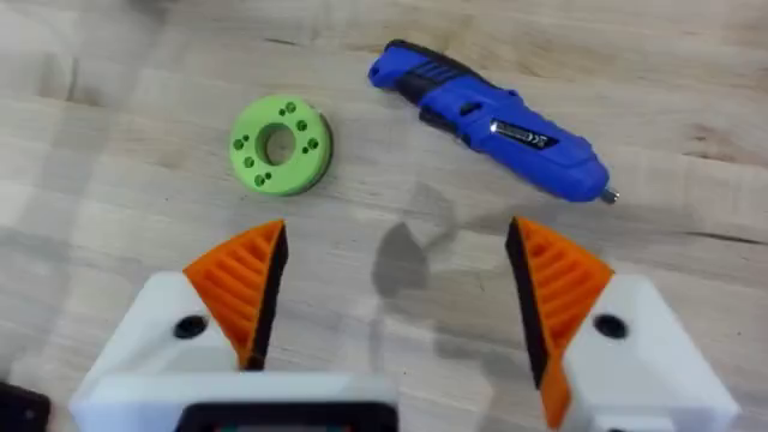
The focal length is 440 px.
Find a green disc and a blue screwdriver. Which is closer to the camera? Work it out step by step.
Green disc: at (276, 112), depth: about 38.4 cm
Blue screwdriver: at (481, 112), depth: about 33.5 cm
Comparison: 33.5 < 38.4
Closer: blue screwdriver
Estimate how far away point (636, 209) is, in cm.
35.0
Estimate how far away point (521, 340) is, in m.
0.360
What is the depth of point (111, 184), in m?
0.432
